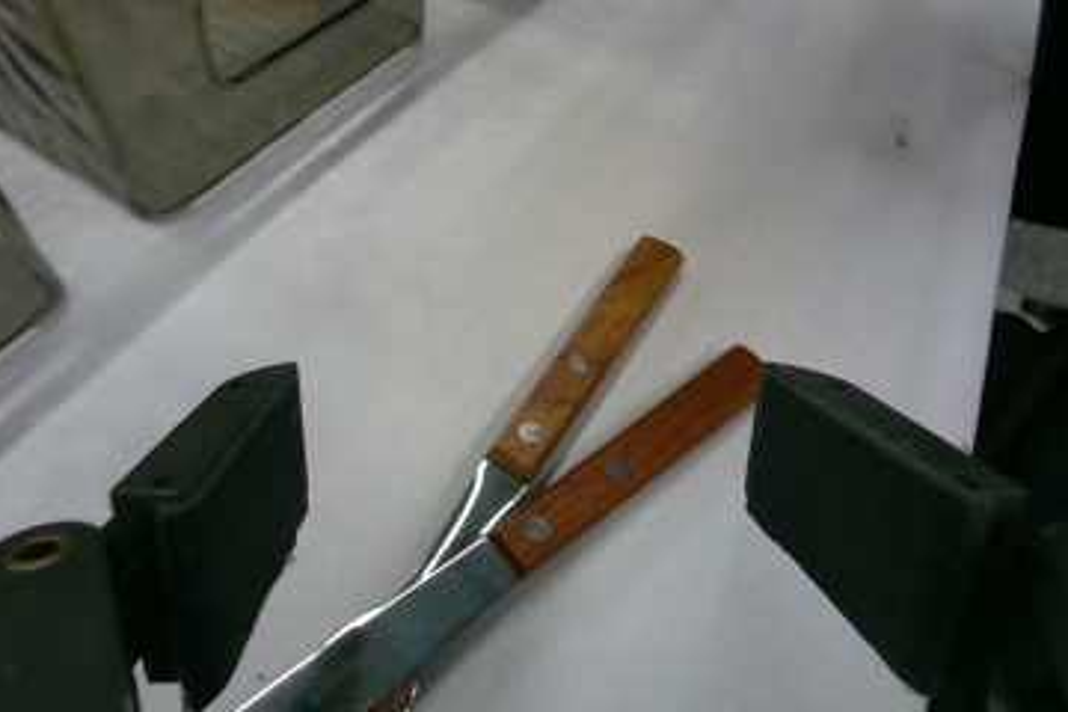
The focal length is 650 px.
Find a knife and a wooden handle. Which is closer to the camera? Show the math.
Knife: pixel (393, 639), depth ~ 13.4 cm
Wooden handle: pixel (630, 461), depth ~ 16.1 cm
Depths: 13.4 < 16.1
Closer: knife
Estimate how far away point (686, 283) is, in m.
0.212
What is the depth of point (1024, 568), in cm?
6.3
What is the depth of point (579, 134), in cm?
25.0
